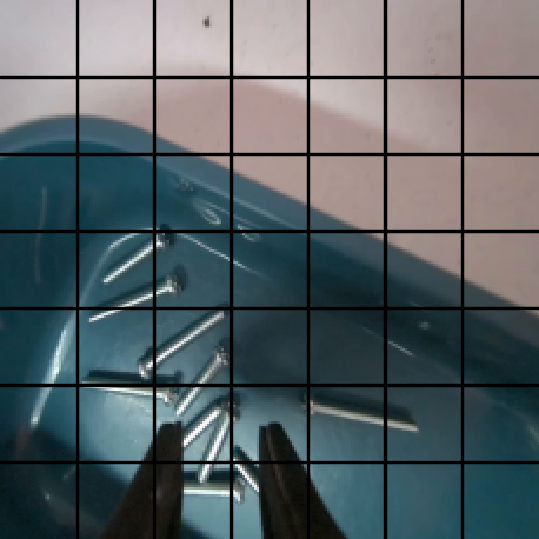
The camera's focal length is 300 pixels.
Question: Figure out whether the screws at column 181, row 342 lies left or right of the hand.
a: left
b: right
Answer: a

